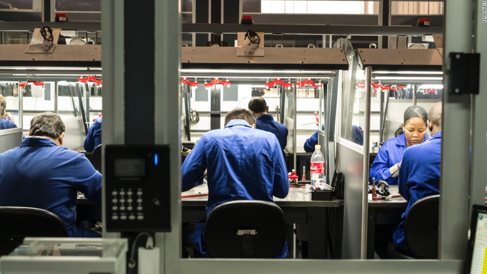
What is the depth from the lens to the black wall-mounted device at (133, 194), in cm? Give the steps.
Edges: (135, 145), (135, 232)
Real size across the view ≈ 21.5 cm
Apparent size = 232 − 145 = 87 px
Focal length ≈ 440 px
Distance from the camera = focal length × real size ÷ apparent size = 440 × 21.5 ÷ 87 = 108.7 cm
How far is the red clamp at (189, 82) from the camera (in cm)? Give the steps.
Edges: (181, 81), (198, 83)
Real size across the view ≈ 20.4 cm
Apparent size = √((198 − 181)² + (83 − 81)²) = 17 px
Distance from the camera = focal length × real size ÷ apparent size = 440 × 20.4 ÷ 17 = 528.0 cm
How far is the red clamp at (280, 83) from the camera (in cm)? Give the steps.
Edges: (264, 83), (291, 83)
Real size across the view ≈ 26.5 cm
Apparent size = 291 − 264 = 27 px
Distance from the camera = focal length × real size ÷ apparent size = 440 × 26.5 ÷ 27 = 431.9 cm
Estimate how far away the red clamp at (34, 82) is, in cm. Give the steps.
Edges: (18, 85), (44, 83)
Real size across the view ≈ 31.0 cm
Apparent size = √((44 − 18)² + (85 − 83)²) = 26 px
Distance from the camera = focal length × real size ÷ apparent size = 440 × 31.0 ÷ 26 = 524.6 cm
